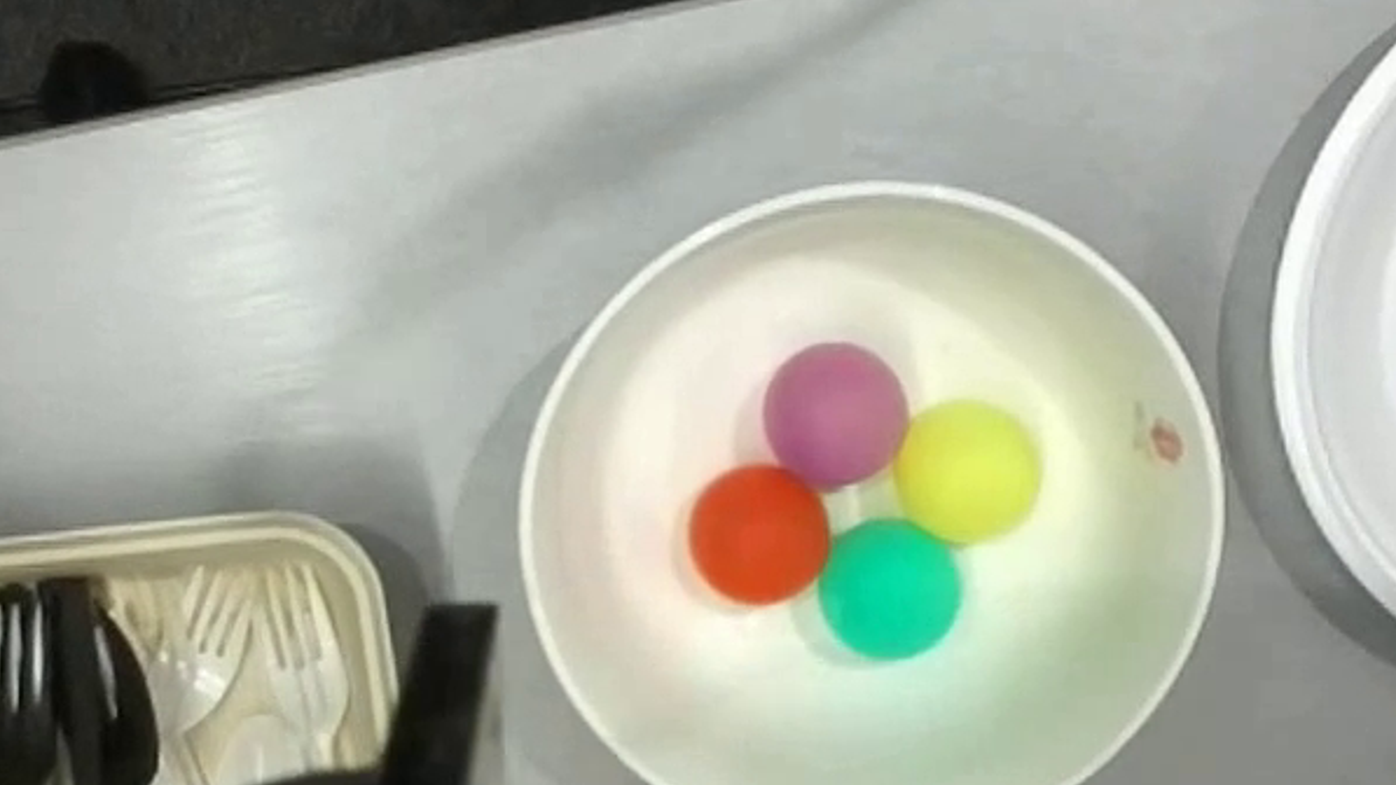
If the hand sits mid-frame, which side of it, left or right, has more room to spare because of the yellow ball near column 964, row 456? Left.
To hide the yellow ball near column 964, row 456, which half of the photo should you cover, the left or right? Right.
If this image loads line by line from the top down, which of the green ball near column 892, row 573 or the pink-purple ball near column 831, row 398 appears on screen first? The pink-purple ball.
